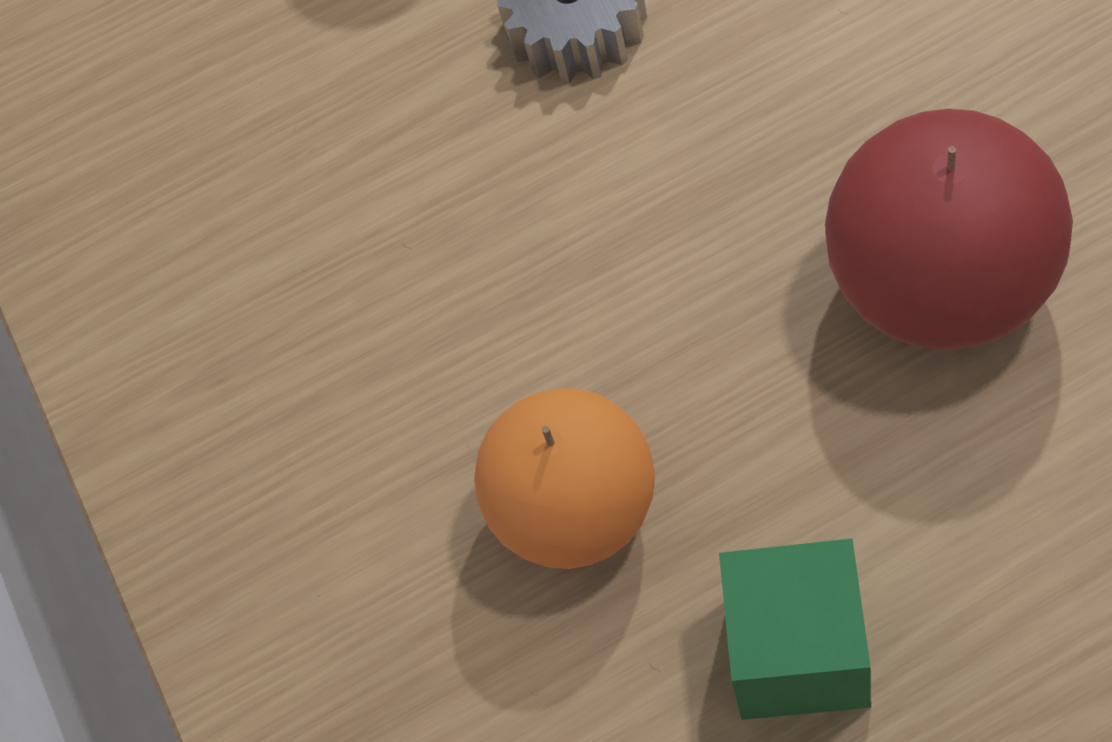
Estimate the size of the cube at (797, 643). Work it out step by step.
Actual size ~ 5.6 cm
Edges: (788, 544), (804, 713)
Apparent size = sqrt((804 - 788)**2 + (713 - 544)**2) = 170 px
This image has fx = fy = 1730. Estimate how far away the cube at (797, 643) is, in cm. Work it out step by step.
Distance = focal length * actual size / apparent size = 1730 * 5.6 / 170 = 57.0 cm
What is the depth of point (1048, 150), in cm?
63.5
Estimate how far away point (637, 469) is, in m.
0.557
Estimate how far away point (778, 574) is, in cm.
53.3
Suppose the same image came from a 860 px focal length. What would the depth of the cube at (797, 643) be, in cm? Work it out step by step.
Distance = focal length * actual size / apparent size = 860 * 5.6 / 170 = 28.3 cm
